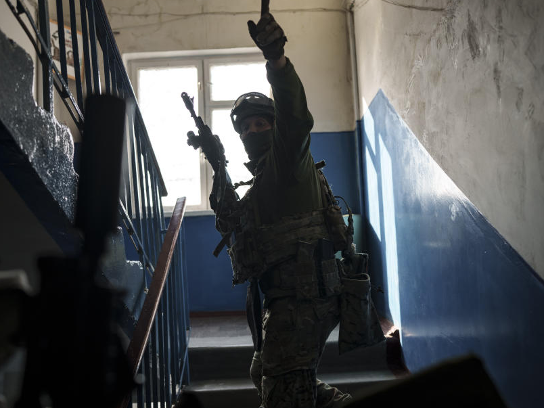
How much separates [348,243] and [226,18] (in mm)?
3615

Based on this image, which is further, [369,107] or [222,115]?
[222,115]

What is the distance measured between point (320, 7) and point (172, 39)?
1.50m

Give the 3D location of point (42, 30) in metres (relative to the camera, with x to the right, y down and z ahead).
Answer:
(-0.73, -0.55, 1.56)

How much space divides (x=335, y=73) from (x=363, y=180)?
113cm

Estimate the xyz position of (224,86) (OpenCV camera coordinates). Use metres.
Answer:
(-0.48, -1.19, 5.01)

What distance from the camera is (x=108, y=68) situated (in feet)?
7.12

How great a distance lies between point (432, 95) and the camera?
2.48 meters

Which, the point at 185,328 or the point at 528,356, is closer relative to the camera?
the point at 528,356

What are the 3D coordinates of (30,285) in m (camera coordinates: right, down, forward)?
(-1.40, 0.47, 2.85)

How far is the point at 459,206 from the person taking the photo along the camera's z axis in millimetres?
2172

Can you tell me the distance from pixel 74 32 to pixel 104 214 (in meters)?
1.58

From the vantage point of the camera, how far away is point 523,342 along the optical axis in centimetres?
161

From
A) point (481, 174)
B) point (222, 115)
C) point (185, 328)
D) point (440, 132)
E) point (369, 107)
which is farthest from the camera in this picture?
point (222, 115)

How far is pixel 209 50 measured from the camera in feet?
16.2

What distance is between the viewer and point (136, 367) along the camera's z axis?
170 cm

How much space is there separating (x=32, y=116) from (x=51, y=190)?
0.74 ft

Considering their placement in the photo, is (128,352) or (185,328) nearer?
(128,352)

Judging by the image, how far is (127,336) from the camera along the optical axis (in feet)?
8.77

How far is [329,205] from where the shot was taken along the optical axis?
2107 millimetres

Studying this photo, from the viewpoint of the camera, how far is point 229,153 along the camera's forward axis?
4.85 meters

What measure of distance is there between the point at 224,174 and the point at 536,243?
1.30 meters

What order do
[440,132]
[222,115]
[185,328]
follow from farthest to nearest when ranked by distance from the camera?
[222,115]
[185,328]
[440,132]
